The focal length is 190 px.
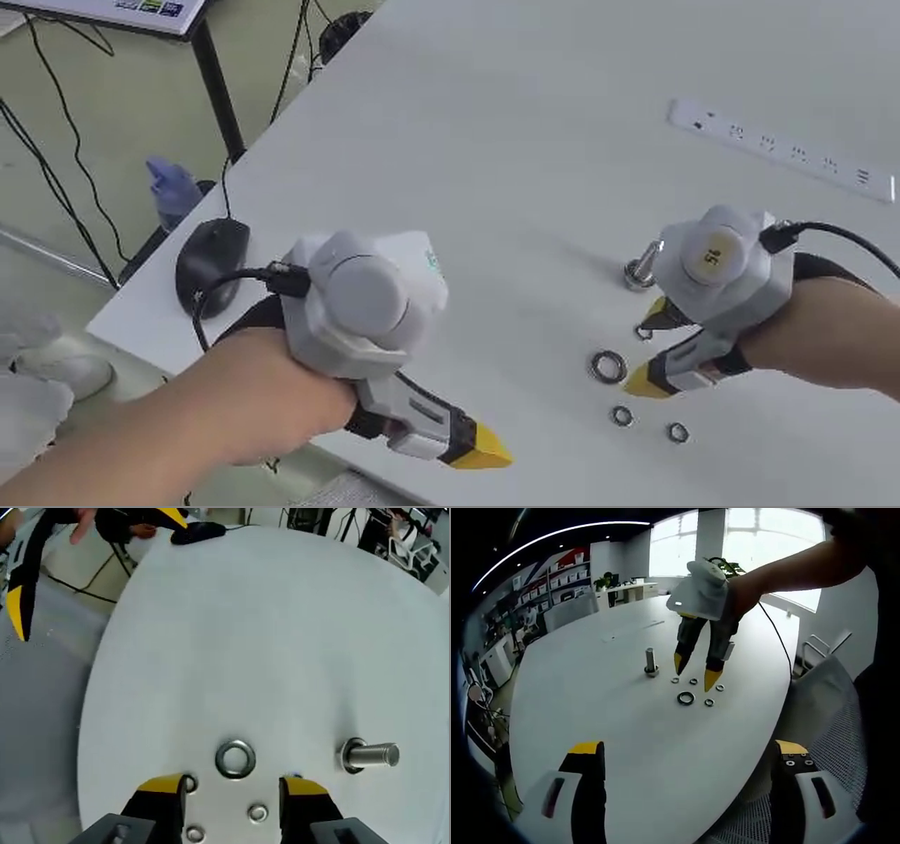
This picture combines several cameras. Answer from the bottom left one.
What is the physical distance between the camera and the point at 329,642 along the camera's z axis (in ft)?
0.632

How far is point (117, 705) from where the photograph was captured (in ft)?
0.580

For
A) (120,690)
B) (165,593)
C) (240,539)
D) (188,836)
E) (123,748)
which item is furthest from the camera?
(240,539)

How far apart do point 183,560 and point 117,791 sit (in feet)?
1.114

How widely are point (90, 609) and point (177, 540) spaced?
0.211 meters

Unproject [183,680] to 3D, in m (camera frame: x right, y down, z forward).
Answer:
(-0.040, 0.004, 0.183)

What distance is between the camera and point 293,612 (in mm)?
211

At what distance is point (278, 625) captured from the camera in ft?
0.667

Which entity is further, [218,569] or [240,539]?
[240,539]

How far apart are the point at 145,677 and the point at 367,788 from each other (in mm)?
265

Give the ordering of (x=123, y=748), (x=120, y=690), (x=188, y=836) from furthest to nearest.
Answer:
(x=120, y=690), (x=123, y=748), (x=188, y=836)

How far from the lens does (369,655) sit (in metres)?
0.185

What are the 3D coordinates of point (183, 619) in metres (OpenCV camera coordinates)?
(-0.048, -0.068, 0.214)

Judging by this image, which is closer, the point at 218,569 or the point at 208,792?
the point at 208,792

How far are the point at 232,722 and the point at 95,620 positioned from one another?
23.6 centimetres

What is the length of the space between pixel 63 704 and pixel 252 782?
23.6 cm

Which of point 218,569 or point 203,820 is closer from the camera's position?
point 203,820

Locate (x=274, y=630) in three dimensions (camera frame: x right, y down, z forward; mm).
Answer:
(56, -52, 201)

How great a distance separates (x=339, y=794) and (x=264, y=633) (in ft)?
0.602

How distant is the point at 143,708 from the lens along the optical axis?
0.570 feet

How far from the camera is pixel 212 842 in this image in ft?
0.390

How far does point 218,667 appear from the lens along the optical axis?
18.6 cm

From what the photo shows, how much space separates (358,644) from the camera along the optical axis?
19.1 cm
